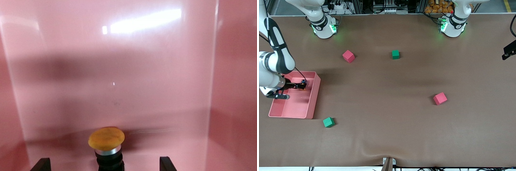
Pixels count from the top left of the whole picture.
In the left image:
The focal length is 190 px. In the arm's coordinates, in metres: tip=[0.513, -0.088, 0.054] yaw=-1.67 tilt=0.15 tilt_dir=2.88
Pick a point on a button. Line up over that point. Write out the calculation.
Button: at (107, 162)
Spot straight below the gripper: (107, 144)
Gap right in the picture ≈ 0.000 m
Gap up in the picture ≈ -0.018 m
Picture right, in the arm's axes = (cos(yaw), sin(yaw)) = (cos(-1.67), sin(-1.67)) = (-0.099, -0.995)
Picture up, in the arm's axes = (-sin(yaw), cos(yaw)) = (0.995, -0.099)
Move = gap right * picture right + gap up * picture up = 0.000 * (-0.099, -0.995) + (-0.018) * (0.995, -0.099) = (-0.018, 0.002) m
Target = tip + move = (0.513, -0.088) + (-0.018, 0.002) = (0.495, -0.086) m
Length of the move = sqrt((-0.018)^2 + 0.002^2) = 0.018 m
Lined up before moving (within 0.02 m)? 0.018 < 0.02, so yes
